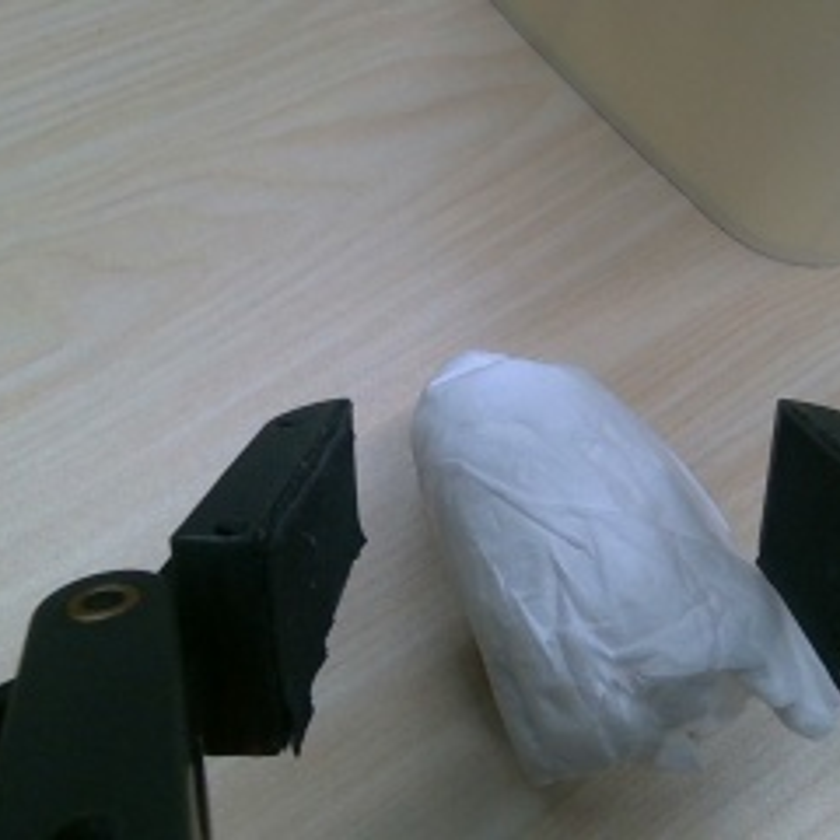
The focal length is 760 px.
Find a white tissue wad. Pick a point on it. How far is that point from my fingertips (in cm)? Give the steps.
Where the fingertips would meet: pixel (565, 471), depth: about 11.4 cm
White tissue wad: pixel (631, 621), depth: about 9.3 cm
Ahead = object depth - fingertip depth = 9.3 - 11.4 = -2.1 cm
Right of the fingertips: about 0.6 cm
Down from the fingertips: about 1.7 cm
Distance = sqrt(ahead^2 + right^2 + down^2) = sqrt((-2.1)^2 + 0.6^2 + 1.7^2) = 2.8 cm
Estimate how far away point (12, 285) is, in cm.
16.2
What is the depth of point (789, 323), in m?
0.165
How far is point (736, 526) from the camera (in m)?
0.145
